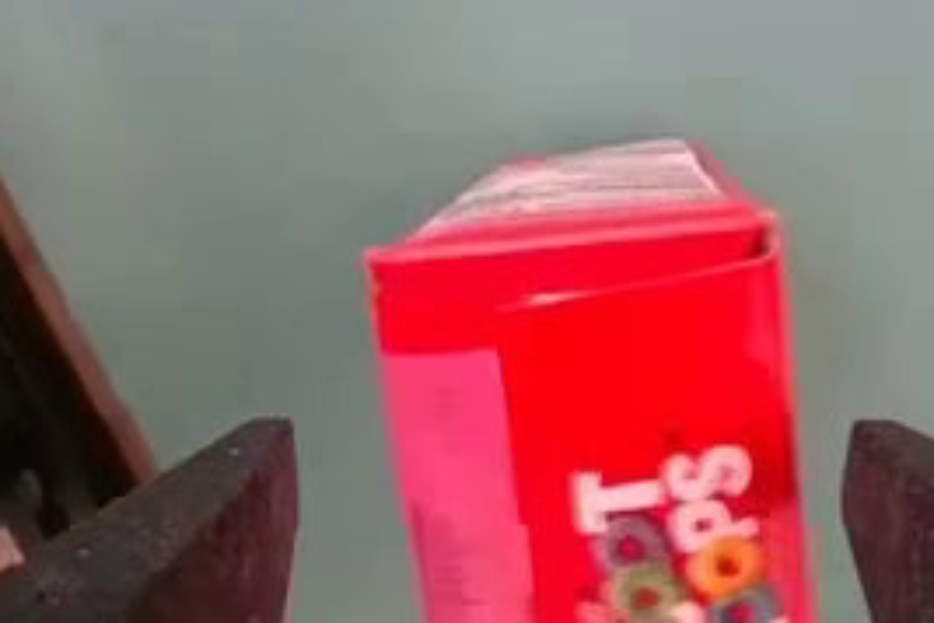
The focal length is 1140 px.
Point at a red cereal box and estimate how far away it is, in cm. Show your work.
Pixel: (582, 323)
Opposite edges: (414, 538), (797, 503)
Apparent size = sqrt((797 - 414)**2 + (538 - 503)**2) = 385 px
True size ~ 3.9 cm
Depth = focal length * true size / apparent size = 1140 * 3.9 / 385 = 11.5 cm
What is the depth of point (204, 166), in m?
0.233
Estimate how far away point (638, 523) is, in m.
0.113
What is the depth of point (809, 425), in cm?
23.9
